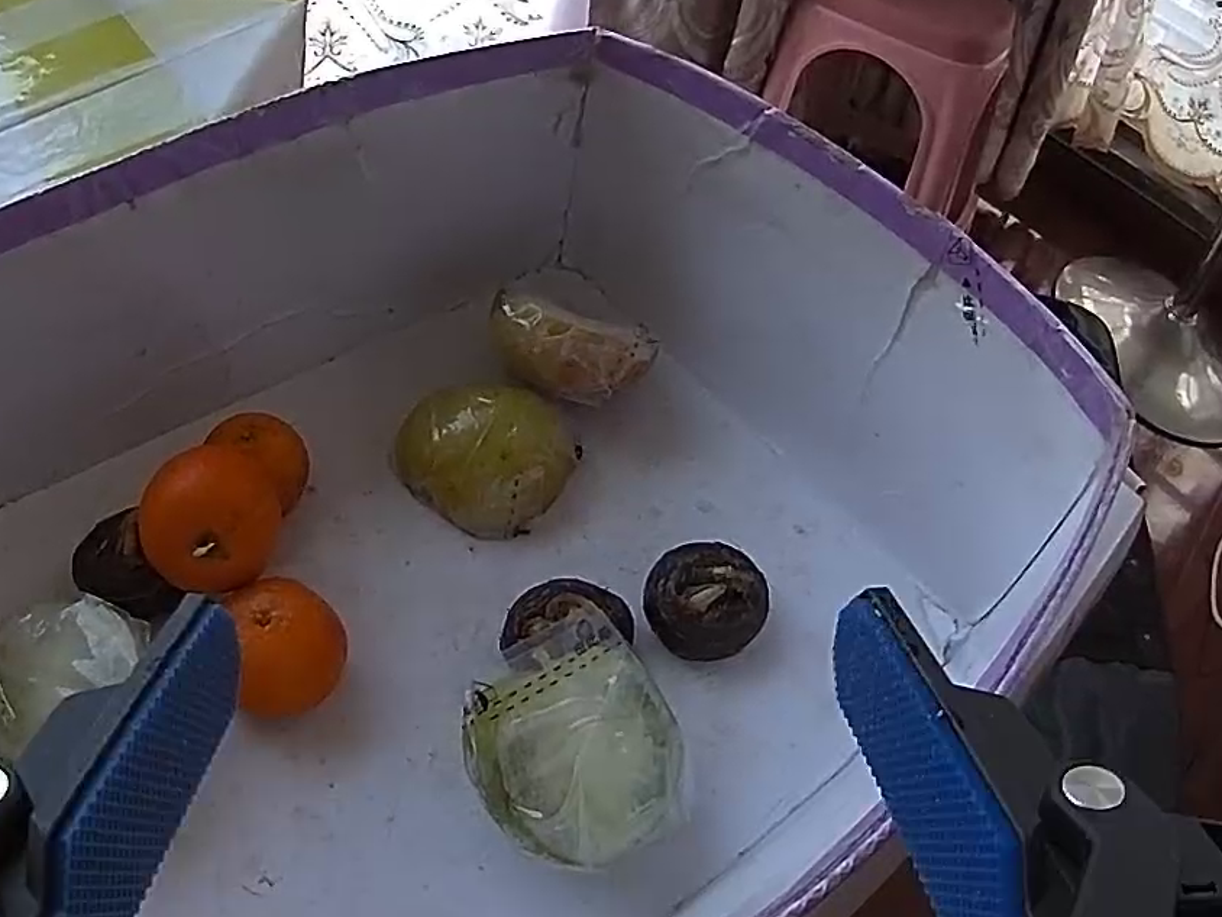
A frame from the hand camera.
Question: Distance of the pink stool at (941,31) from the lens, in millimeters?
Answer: Around 962 millimeters.

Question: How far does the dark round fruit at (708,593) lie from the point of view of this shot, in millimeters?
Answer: It's about 264 millimeters away.

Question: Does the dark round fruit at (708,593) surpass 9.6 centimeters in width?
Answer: No.

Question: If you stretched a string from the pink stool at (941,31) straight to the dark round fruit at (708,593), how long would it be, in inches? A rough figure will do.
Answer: Roughly 38 inches.

